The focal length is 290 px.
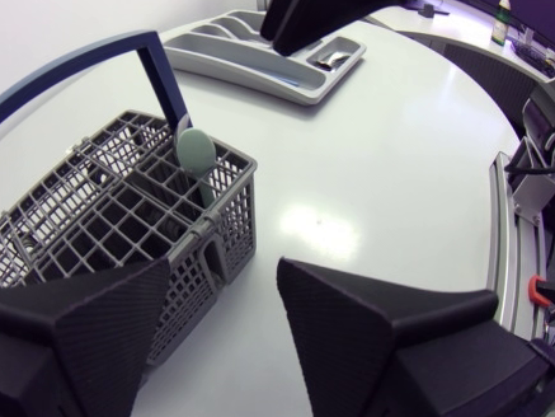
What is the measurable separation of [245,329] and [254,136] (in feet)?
0.83

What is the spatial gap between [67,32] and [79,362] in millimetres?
768

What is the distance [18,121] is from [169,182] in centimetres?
61.3

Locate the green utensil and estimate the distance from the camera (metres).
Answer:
(196, 149), 0.168 metres

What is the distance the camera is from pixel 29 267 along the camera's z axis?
130 millimetres

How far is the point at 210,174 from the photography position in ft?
0.60

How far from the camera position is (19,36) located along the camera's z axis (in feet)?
1.14

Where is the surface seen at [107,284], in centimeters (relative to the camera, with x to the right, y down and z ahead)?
(-3.7, 1.8, 5.4)

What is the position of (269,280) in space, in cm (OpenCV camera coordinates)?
(-0.6, 6.8, 26.7)

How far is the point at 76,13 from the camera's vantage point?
0.45 m

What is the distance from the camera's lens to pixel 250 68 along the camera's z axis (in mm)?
507

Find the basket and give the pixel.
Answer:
[108,214]

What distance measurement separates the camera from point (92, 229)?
0.510 ft

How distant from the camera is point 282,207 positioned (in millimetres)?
317

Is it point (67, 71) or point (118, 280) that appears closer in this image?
point (118, 280)

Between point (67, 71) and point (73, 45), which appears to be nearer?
point (67, 71)

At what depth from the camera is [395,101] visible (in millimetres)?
457

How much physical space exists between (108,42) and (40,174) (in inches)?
14.51
